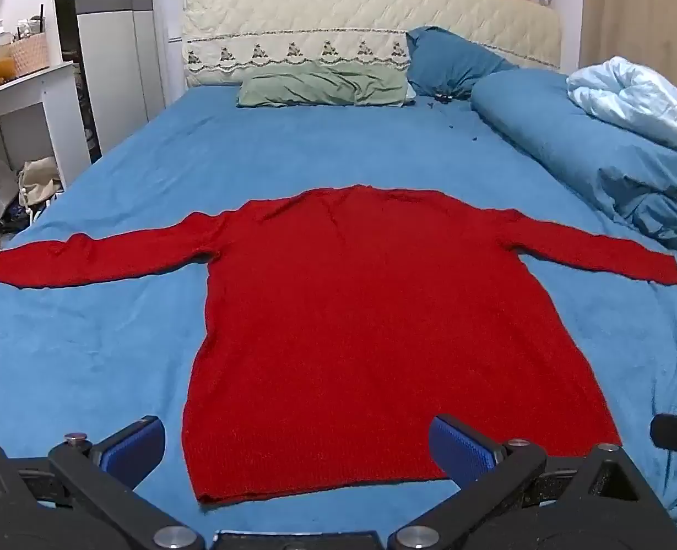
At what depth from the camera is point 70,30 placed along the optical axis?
3.445 feet

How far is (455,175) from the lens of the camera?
872 millimetres

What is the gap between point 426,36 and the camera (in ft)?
5.213

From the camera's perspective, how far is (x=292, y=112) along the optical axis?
130.7cm

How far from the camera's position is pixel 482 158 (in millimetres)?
991

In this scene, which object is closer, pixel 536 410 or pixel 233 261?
pixel 536 410

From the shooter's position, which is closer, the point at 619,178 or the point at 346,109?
the point at 619,178

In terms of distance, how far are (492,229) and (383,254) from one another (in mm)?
215

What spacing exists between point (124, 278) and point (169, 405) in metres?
0.246

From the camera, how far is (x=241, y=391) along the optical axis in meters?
0.376

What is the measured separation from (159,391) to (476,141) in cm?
108.0

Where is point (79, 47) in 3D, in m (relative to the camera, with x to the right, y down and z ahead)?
(-0.855, -0.838, 1.063)

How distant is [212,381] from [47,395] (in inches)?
7.60

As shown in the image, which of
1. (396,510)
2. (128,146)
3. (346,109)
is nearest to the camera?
(396,510)

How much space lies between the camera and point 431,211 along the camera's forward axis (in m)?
0.703

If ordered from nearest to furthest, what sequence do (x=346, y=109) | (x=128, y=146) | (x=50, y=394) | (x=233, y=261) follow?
(x=50, y=394) < (x=233, y=261) < (x=128, y=146) < (x=346, y=109)

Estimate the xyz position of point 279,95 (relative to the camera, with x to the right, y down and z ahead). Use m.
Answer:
(-0.199, -0.657, 1.386)

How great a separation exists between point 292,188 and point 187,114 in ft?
2.554

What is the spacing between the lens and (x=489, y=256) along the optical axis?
23.13 inches

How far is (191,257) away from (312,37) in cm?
152.8

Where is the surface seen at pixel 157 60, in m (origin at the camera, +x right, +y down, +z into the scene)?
(-0.856, -1.110, 1.718)

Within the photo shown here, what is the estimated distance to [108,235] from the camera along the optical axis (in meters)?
0.619
